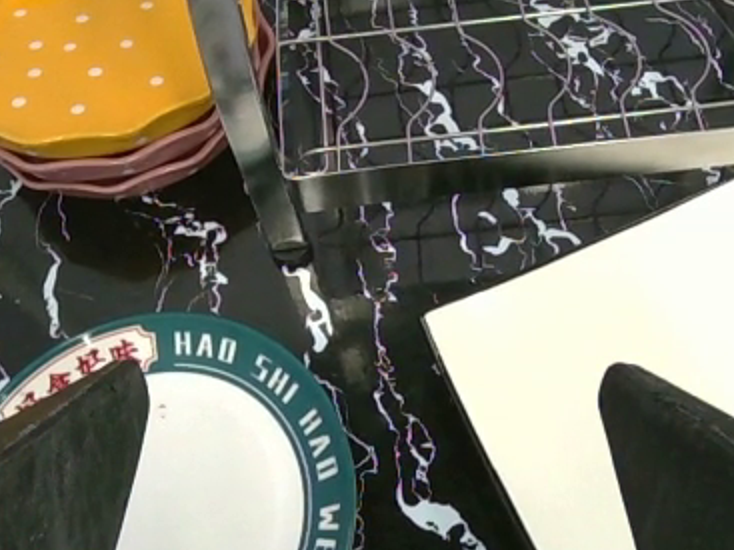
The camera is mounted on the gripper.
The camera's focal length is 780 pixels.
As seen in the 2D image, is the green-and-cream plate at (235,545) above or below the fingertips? below
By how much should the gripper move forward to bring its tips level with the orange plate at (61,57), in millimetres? 321 mm
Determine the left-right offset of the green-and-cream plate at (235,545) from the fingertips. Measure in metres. left 0.071 m
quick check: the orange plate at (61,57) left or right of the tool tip left
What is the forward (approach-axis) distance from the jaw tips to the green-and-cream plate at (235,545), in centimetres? 6.0 cm
